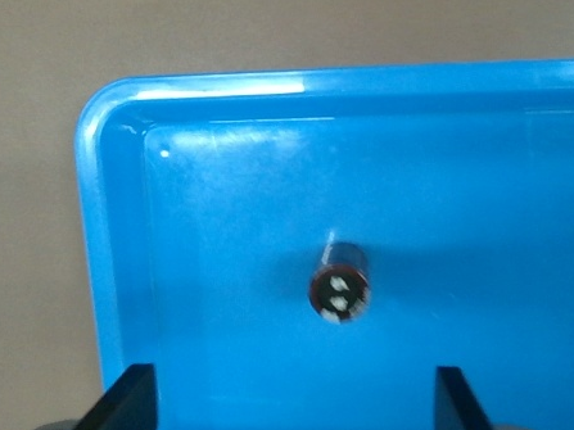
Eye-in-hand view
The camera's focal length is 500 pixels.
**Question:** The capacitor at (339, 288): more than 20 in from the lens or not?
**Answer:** No

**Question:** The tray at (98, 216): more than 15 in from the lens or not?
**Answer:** No

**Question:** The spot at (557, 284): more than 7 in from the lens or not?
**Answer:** Yes

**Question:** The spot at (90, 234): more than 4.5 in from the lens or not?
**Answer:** Yes

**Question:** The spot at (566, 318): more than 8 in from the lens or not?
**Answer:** Yes

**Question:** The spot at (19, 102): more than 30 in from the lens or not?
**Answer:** No

